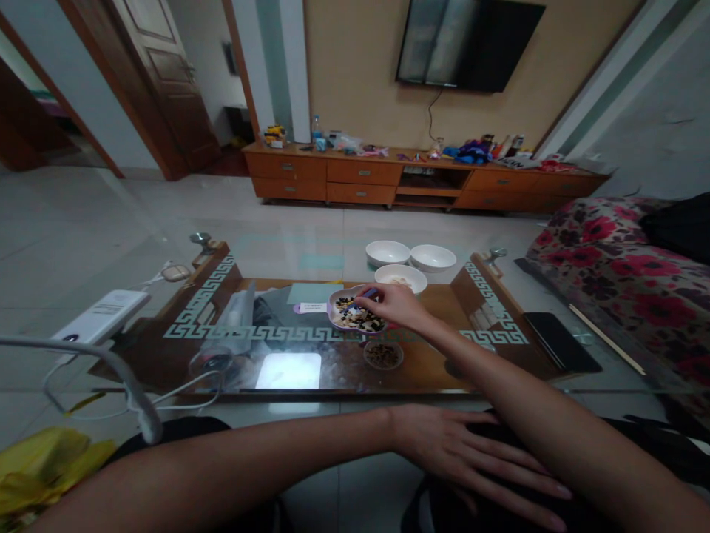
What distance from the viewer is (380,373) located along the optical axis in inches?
25.80

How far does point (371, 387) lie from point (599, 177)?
2.618 m

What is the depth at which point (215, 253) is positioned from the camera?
755mm

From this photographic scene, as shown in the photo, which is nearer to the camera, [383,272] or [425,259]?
[383,272]

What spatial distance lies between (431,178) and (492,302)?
197.4 centimetres

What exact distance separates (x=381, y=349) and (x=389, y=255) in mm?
413

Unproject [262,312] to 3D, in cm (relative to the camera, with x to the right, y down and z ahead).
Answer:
(-29.0, 19.2, 72.3)

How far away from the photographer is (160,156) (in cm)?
198.2

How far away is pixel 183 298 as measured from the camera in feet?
2.016

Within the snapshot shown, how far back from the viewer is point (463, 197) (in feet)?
6.094

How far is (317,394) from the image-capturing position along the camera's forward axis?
0.683 m

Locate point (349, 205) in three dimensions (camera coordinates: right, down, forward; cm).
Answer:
(-4.6, -65.3, 185.1)

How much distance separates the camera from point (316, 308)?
445 mm

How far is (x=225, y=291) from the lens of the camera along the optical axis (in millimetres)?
857

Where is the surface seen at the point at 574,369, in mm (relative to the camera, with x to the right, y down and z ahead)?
(399, 248, 412)

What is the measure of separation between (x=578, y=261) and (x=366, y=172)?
1358 mm

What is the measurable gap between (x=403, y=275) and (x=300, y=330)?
0.287m

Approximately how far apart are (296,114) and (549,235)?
194.3cm

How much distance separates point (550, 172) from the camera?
1.711 meters
